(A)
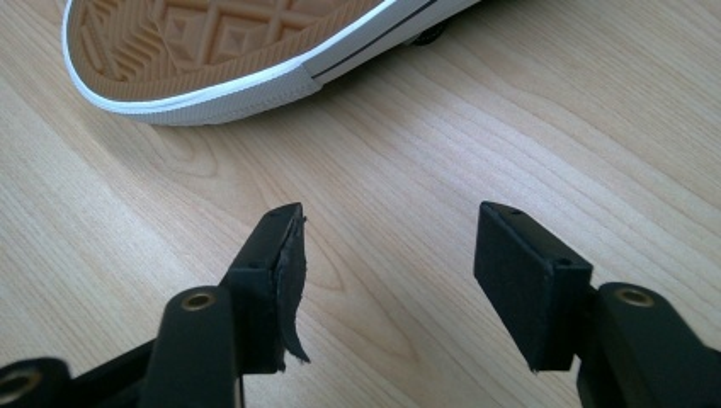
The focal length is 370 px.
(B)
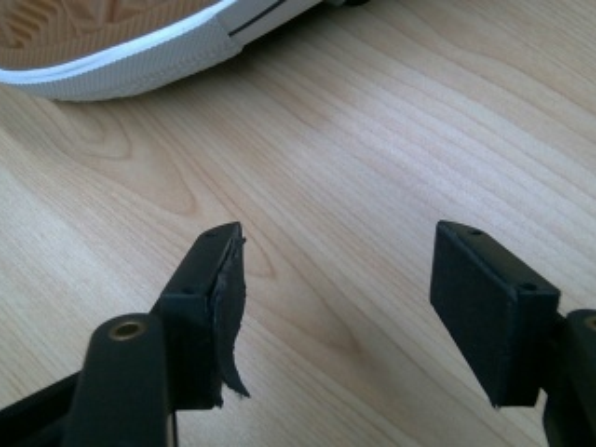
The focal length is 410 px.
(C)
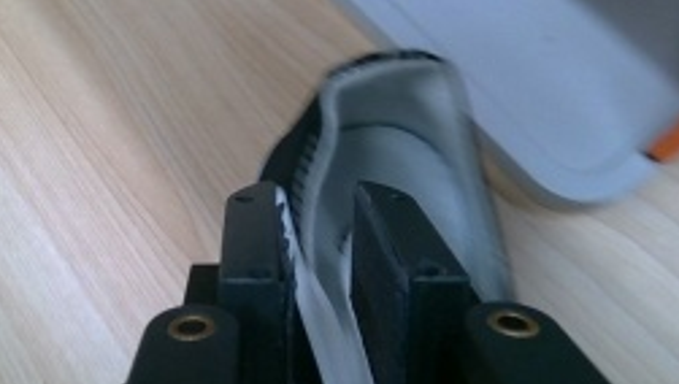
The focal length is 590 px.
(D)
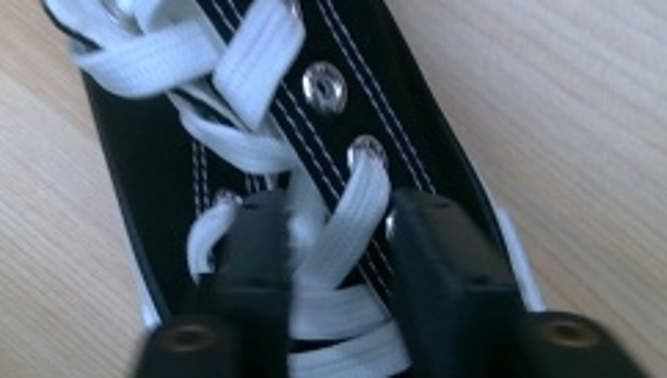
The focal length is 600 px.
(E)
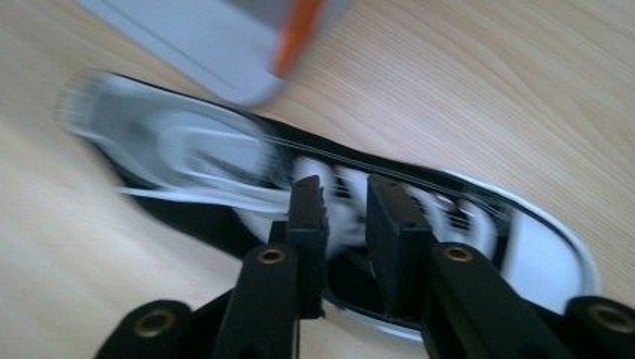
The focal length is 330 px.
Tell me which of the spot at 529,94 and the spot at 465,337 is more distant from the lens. the spot at 529,94
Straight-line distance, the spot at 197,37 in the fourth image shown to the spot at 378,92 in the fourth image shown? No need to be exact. ~0.04 meters
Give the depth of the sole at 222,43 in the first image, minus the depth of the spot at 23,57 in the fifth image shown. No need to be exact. -0.09 meters
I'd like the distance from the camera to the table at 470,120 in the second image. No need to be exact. ~0.16 meters
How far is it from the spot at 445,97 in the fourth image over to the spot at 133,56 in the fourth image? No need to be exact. ~0.09 meters
